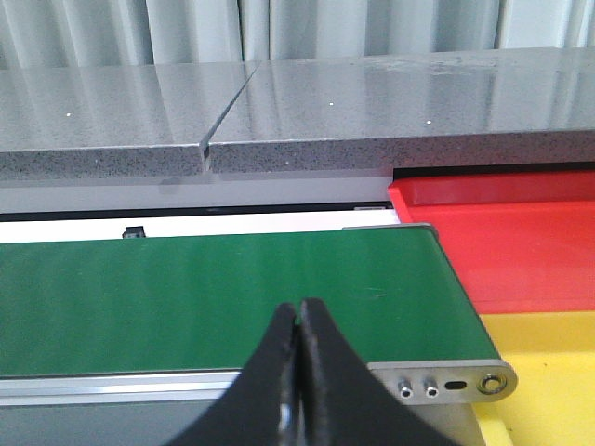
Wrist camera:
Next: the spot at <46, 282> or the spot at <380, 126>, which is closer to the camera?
spot at <46, 282>
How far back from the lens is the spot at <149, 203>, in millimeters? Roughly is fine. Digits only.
576
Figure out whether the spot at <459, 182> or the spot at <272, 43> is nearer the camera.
spot at <459, 182>
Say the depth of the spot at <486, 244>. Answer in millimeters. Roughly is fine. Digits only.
479
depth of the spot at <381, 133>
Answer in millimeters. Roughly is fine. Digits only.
528
